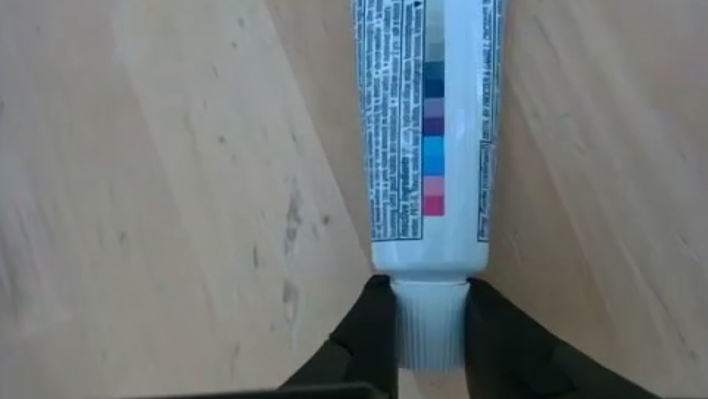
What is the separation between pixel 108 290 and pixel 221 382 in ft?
0.149

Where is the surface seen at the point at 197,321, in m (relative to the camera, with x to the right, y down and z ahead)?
(-0.043, 0.034, 0.134)

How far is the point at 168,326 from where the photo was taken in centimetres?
13.8

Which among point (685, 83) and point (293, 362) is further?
point (293, 362)

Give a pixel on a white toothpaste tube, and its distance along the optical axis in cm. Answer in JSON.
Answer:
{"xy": [426, 106], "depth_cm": 9.4}

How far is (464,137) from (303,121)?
0.047m

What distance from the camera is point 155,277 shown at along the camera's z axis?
13.9cm

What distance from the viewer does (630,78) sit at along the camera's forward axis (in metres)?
0.097

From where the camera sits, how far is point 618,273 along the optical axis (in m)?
0.097

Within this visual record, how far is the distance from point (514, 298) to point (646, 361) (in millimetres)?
30

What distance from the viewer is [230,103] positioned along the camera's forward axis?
131 mm

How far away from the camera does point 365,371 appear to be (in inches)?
2.54

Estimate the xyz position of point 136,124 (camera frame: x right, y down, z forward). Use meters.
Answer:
(-0.062, -0.021, 0.142)

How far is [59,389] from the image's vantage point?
0.498 ft

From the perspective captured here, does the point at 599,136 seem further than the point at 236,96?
No

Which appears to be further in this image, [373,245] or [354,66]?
[354,66]

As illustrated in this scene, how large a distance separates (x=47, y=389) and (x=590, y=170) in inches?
6.69

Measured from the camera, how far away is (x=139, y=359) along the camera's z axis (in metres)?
0.141
